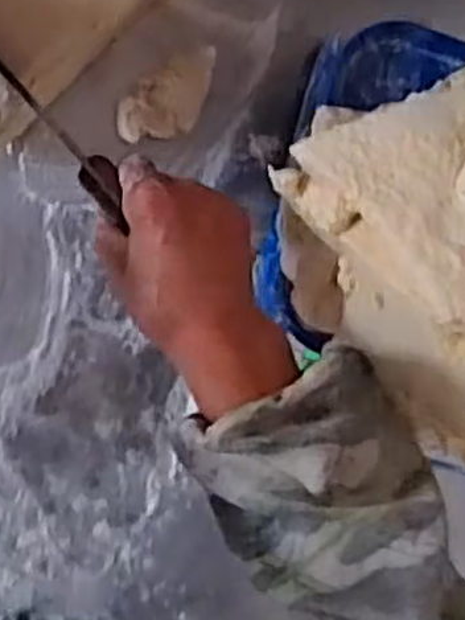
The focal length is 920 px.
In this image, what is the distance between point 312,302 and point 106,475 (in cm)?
25.8

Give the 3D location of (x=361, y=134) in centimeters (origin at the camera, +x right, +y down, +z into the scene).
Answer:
(6.7, -9.1, 47.2)

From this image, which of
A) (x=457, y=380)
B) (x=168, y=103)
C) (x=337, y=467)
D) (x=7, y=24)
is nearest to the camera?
(x=337, y=467)

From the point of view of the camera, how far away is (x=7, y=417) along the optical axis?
689 mm

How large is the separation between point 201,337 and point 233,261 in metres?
0.049

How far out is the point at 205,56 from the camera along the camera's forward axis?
26.28 inches

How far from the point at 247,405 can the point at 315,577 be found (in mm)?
84

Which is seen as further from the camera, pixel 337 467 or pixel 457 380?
pixel 457 380

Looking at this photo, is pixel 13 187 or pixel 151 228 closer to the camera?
pixel 151 228

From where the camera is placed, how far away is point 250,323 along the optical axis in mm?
483

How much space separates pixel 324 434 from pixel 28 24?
0.348 metres

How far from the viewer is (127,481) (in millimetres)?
715

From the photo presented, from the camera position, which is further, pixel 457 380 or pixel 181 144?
pixel 181 144

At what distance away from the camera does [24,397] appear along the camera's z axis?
0.691m

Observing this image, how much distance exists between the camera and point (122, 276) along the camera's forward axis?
19.44 inches

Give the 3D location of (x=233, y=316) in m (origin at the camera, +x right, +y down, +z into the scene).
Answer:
(0.000, 0.003, 0.478)

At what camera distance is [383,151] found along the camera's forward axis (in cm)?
46.6

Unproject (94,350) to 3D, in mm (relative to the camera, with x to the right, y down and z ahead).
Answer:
(-105, 31, 698)

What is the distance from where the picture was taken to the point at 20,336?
2.247 ft

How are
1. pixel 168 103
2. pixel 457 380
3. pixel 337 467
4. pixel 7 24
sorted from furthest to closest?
pixel 168 103, pixel 7 24, pixel 457 380, pixel 337 467

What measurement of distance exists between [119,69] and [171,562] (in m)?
0.382

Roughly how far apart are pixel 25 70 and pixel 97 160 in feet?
0.454

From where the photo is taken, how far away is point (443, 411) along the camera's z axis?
529mm
